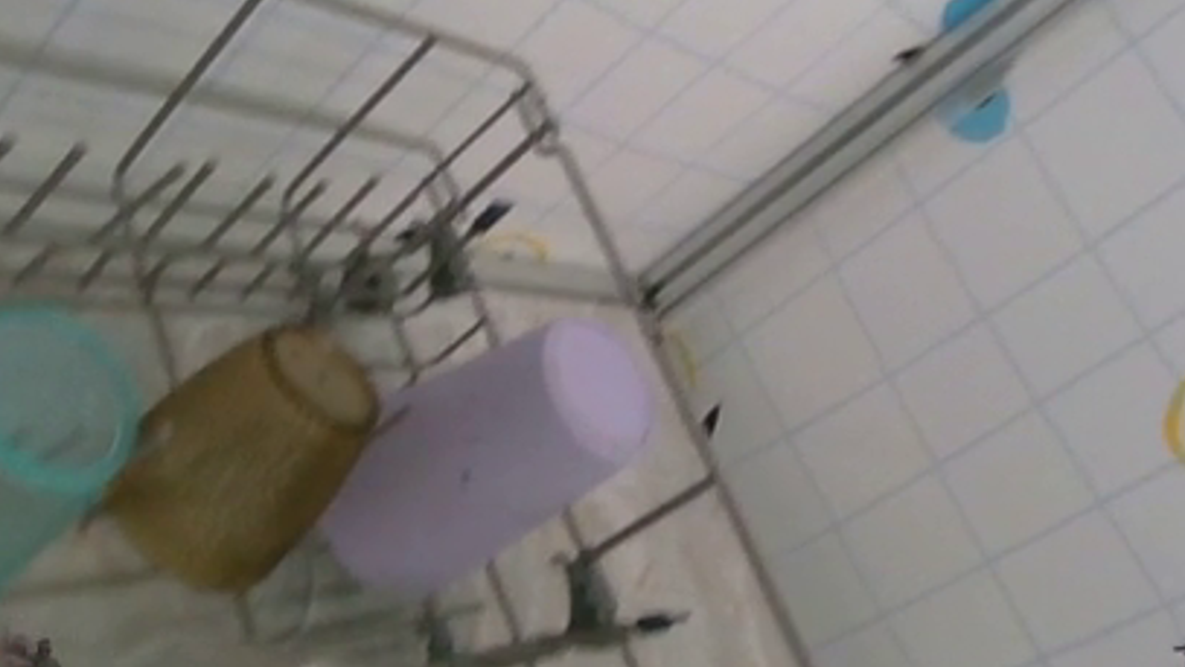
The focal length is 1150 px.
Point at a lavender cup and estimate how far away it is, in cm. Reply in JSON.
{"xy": [484, 450], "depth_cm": 43.0}
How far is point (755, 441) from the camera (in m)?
0.88
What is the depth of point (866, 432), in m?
0.82
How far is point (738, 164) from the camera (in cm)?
82.2
